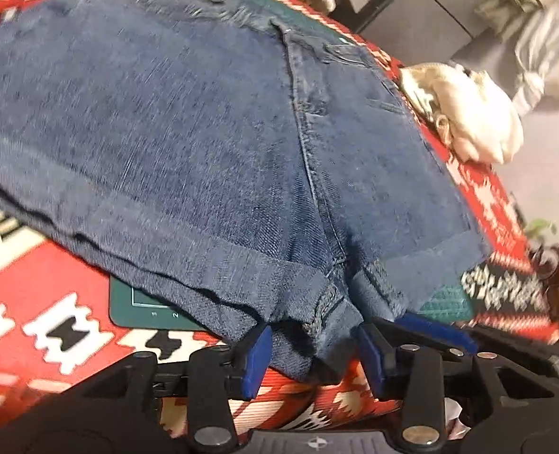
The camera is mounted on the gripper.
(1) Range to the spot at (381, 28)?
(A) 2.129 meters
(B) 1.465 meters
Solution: B
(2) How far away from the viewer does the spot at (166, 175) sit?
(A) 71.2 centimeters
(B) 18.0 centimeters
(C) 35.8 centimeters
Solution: B
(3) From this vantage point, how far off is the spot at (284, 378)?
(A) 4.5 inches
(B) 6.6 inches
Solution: B
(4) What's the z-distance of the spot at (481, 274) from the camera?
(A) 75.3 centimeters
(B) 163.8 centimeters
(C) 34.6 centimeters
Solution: C
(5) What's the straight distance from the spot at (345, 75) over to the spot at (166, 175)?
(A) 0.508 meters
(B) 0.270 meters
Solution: B
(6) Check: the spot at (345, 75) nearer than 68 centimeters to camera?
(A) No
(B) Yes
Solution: B
